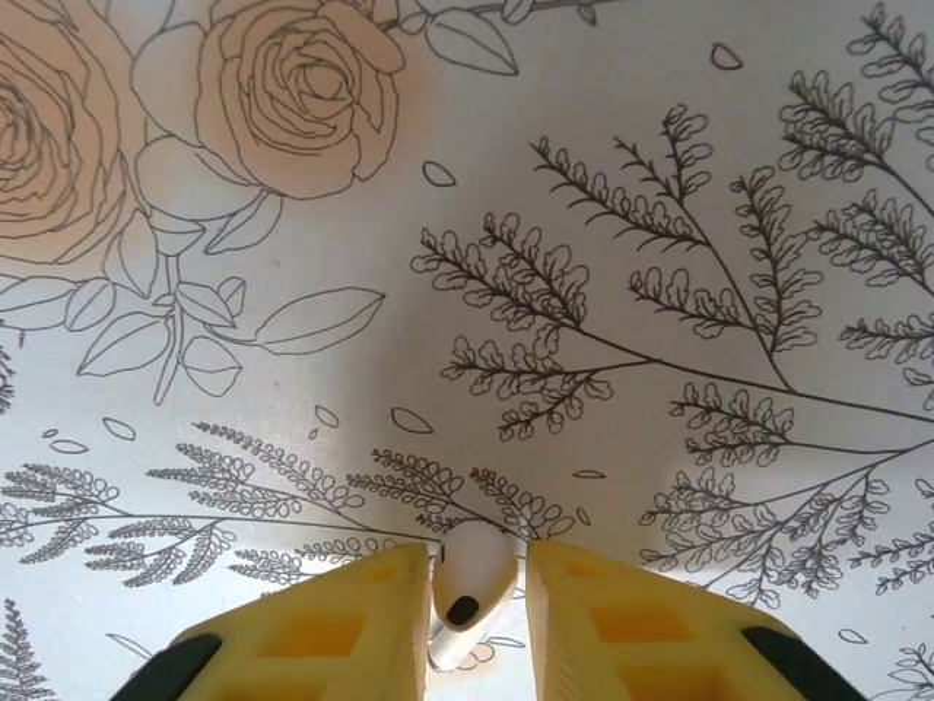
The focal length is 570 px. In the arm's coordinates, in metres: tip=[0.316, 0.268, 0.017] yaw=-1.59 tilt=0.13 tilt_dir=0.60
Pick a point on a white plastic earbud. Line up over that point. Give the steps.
White plastic earbud: pixel (475, 562)
Going straight down, the gripper lands at: (478, 567)
Gap right in the image: about 0.000 m
Gap up in the image: about 0.002 m
Image right, in the arm's axes = (cos(yaw), sin(yaw)) = (cos(-1.59), sin(-1.59)) = (-0.019, -1.000)
Image up, in the arm's axes = (-sin(yaw), cos(yaw)) = (1.000, -0.019)
Move = gap right * image right + gap up * image up = 0.000 * (-0.019, -1.000) + 0.002 * (1.000, -0.019) = (0.002, 0.000) m
Target = tip + move = (0.316, 0.268) + (0.002, 0.000) = (0.318, 0.268) m
Distance to move = sqrt(0.002^2 + 0.000^2) = 0.002 m
Lined up before the move (within 0.02 m)? 0.002 < 0.02, so yes
